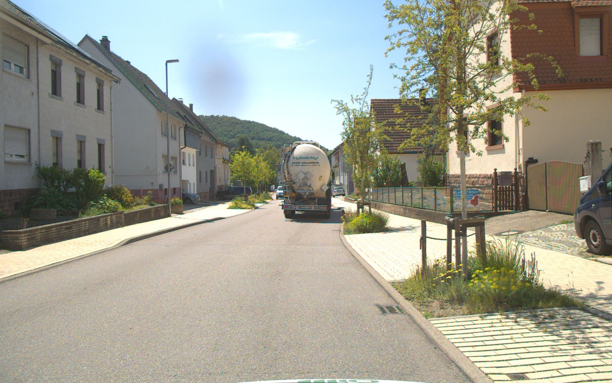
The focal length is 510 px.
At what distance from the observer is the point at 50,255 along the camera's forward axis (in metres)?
12.5

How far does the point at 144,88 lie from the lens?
1656 inches

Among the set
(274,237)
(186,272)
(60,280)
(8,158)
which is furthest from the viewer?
(8,158)

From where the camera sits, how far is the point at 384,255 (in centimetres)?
1205

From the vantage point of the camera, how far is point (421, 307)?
6.70 meters

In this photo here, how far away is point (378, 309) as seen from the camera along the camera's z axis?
22.2 ft

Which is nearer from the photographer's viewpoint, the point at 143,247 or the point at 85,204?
the point at 143,247

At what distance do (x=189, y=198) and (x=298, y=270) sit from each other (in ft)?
123

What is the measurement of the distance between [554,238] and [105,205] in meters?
15.8

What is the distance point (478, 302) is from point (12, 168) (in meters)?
17.9

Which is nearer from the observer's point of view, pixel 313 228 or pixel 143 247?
pixel 143 247

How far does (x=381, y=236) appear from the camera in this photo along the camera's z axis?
1670cm

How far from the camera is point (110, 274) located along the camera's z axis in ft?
32.0

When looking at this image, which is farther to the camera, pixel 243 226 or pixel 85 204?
pixel 243 226

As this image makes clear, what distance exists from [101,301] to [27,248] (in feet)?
23.7

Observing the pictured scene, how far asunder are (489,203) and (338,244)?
748 centimetres

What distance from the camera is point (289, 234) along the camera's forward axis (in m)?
18.9

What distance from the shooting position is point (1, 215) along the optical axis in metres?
17.5

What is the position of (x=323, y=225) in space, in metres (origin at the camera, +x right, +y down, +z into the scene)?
(0.56, 1.60, 23.42)

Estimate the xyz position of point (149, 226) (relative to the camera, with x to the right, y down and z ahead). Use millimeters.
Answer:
(-6596, 1474, 21069)

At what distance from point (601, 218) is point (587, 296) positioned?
355 centimetres

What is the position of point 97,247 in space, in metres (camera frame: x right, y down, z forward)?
(-5.96, 1.56, 14.35)

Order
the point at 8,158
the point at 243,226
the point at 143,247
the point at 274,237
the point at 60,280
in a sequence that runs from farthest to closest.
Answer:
the point at 243,226 > the point at 8,158 > the point at 274,237 > the point at 143,247 > the point at 60,280
